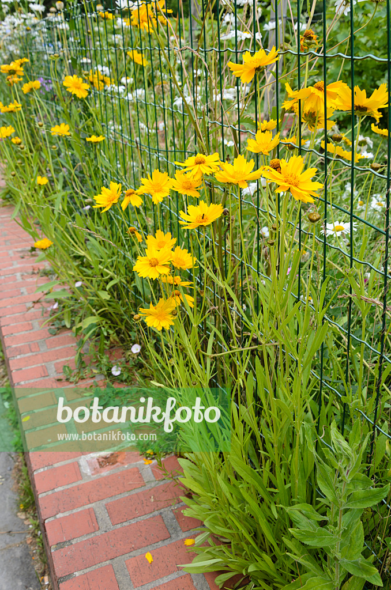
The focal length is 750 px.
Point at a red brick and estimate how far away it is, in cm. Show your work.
Pixel: (109, 545)
Edges: (53, 564), (165, 525)
Size in the image = sqrt((165 - 53)**2 + (564 - 525)**2) = 119 px
True size ~ 19.2 cm
Depth = focal length * true size / size in the image = 750 * 19.2 / 119 = 121.0 cm
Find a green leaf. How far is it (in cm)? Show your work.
Pixel: (362, 570)
Edges: (340, 559), (382, 582)
Size in the image = sqrt((382 - 340)**2 + (582 - 559)**2) = 48 px
True size ~ 5.6 cm
Depth = focal length * true size / size in the image = 750 * 5.6 / 48 = 87.5 cm
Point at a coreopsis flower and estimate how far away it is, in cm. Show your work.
Pixel: (294, 179)
Edges: (269, 169), (317, 195)
Size in the image = sqrt((317 - 269)**2 + (195 - 169)**2) = 55 px
True size ~ 6.1 cm
Depth = focal length * true size / size in the image = 750 * 6.1 / 55 = 83.2 cm
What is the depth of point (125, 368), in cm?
166.0
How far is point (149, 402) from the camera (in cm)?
150.8
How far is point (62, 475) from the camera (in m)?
1.38
